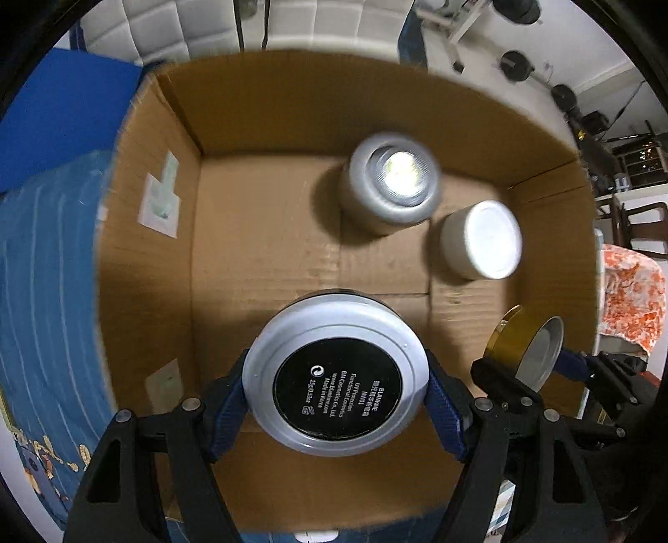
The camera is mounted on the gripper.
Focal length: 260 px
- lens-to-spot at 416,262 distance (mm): 205
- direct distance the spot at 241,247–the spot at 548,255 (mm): 278
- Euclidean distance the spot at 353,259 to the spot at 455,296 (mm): 100
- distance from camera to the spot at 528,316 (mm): 109
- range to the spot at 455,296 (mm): 212
